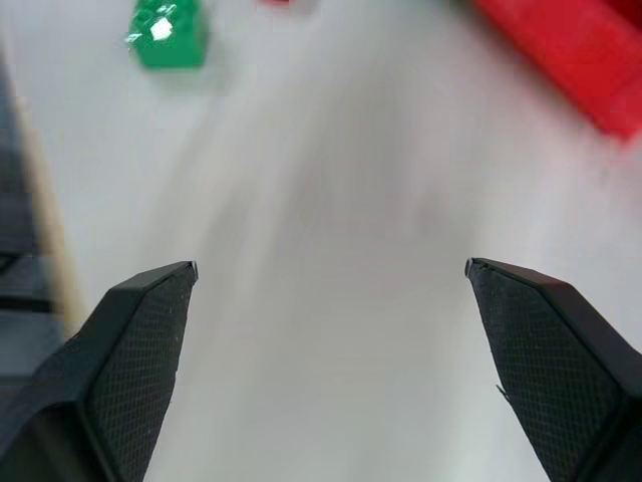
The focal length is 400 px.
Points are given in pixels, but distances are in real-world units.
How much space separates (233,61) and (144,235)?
10.7cm

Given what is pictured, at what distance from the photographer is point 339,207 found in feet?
0.583

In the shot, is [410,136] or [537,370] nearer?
[537,370]

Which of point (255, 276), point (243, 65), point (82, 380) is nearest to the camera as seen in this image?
point (82, 380)

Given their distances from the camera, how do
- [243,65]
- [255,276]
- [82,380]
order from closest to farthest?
[82,380] → [255,276] → [243,65]

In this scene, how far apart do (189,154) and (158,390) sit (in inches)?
5.41

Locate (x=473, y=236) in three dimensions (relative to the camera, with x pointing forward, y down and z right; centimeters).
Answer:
(16.9, -0.2, 6.8)

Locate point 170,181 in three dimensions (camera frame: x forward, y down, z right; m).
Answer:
(0.185, -0.028, -0.068)

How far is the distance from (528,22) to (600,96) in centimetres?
4.7

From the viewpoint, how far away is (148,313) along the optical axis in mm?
74

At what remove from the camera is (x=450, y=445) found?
0.389 ft

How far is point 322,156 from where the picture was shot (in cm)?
19.0

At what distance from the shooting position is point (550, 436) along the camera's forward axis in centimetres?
6.9

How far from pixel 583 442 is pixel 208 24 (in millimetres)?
249

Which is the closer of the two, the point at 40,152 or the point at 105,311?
the point at 105,311

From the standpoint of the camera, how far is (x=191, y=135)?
7.66 inches

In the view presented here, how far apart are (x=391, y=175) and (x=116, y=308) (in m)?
0.142

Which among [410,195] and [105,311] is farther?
[410,195]

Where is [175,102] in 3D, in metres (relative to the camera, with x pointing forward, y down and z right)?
(0.202, -0.070, -0.072)

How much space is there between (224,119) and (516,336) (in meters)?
0.167

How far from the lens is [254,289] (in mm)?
160

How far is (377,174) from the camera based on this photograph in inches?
7.28

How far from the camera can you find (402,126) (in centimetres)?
19.7
